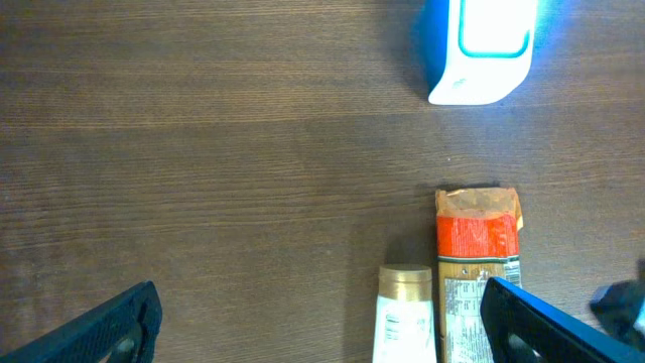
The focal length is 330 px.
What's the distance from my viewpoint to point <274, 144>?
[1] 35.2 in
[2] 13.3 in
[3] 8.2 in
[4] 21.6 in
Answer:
2
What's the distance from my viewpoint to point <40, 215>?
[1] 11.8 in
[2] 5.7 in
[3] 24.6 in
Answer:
1
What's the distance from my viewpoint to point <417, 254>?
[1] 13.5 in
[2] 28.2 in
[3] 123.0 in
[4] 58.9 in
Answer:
1
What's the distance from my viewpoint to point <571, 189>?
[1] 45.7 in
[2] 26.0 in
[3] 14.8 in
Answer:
3
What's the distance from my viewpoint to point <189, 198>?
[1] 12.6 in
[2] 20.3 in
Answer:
1
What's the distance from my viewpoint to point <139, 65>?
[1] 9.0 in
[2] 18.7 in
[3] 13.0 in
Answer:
3
